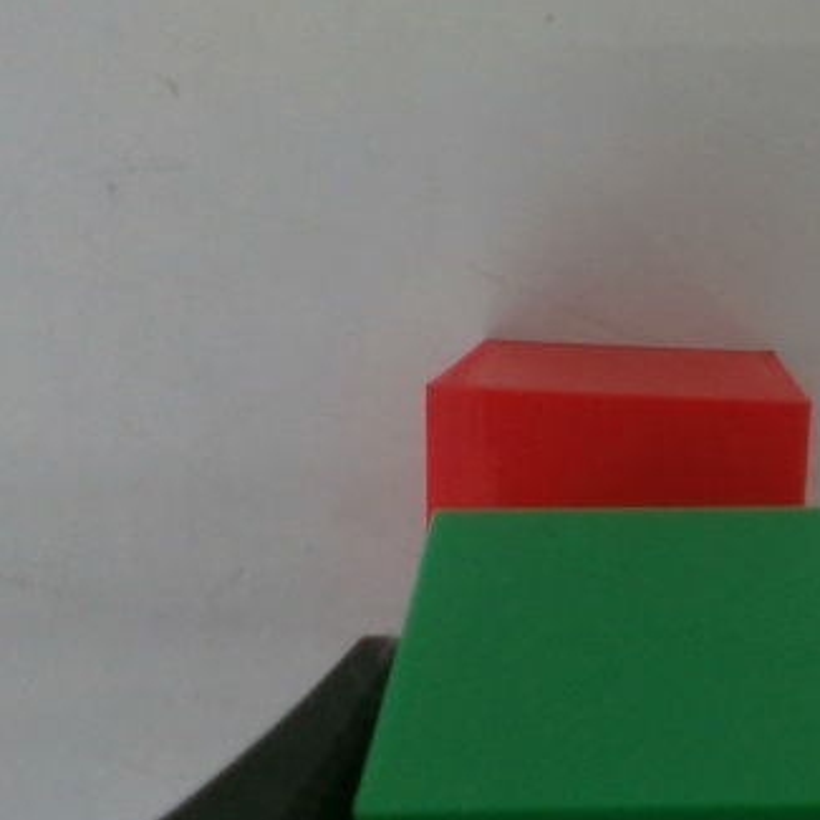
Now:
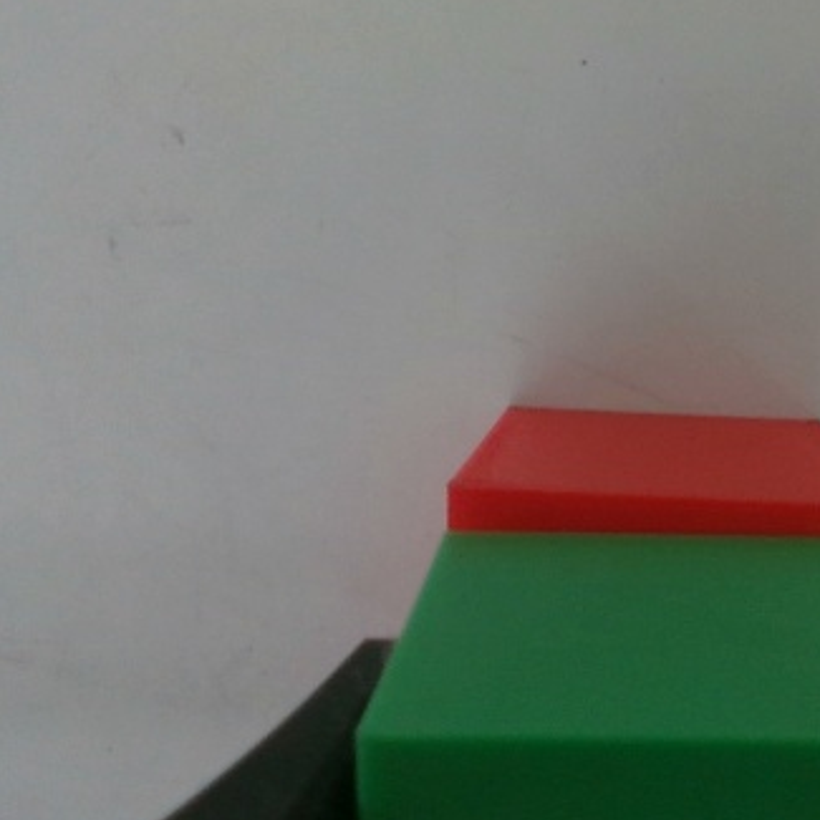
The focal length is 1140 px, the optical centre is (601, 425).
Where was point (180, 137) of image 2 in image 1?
[176, 86]
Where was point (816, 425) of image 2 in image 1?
[770, 356]
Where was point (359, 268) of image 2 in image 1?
[343, 209]
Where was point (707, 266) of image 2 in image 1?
[667, 206]
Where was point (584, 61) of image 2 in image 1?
[552, 15]
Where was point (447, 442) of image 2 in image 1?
[426, 374]
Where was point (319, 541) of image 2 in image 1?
[306, 468]
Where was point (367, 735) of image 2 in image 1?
on the gripper
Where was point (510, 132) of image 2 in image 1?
[484, 81]
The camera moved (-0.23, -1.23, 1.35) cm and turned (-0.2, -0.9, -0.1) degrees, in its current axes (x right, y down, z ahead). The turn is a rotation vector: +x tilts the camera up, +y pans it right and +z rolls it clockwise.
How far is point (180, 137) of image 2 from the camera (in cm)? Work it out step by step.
Match in image 1: (176, 86)
Lens distortion: small
Without the rotation = (176, 86) rotated by (0.2, 0.9, 0.1) degrees = (196, 83)
Parallax in y = 83 − 137 = -54 px
Pixels from centre = 83 − 425 = -342 px
Depth = (focal length × move down − pixels from centre × move ahead) / parallax = (1140 × (-1.23) − (-342) × 1.35) / (-54) = (-1402.2 − (-461.7)) / (-54) = -940.5 / (-54) = 17.4 cm
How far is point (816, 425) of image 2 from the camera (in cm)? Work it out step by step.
Match in image 1: (770, 356)
Lens distortion: small
Without the rotation = (770, 356) rotated by (0.2, 0.9, 0.1) degrees = (789, 352)
Parallax in y = 352 − 425 = -73 px
Pixels from centre = 352 − 425 = -73 px
Depth = (focal length × move down − pixels from centre × move ahead) / parallax = (1140 × (-1.23) − (-73) × 1.35) / (-73) = (-1402.2 − (-98.55)) / (-73) = -1303.65 / (-73) = 17.9 cm
